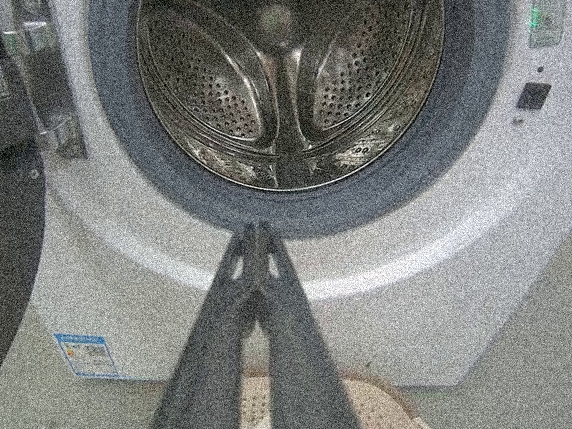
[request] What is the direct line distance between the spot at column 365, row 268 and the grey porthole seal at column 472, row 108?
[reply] Somewhere around 20.4 centimeters.
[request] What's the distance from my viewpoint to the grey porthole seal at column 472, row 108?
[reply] I'd estimate 31.9 centimeters.
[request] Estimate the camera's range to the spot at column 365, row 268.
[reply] Approximately 42.9 centimeters.
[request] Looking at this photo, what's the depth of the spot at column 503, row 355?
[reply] Maybe 66.3 centimeters.
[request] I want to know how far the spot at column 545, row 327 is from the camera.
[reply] 72.1 centimeters.
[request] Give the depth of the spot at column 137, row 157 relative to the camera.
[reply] It's 33.1 centimeters away.
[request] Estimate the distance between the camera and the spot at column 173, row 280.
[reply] The spot at column 173, row 280 sits about 40.4 centimeters away.
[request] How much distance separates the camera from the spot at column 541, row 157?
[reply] I'd estimate 34.1 centimeters.
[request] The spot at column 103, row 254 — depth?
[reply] I'd say 37.5 centimeters.
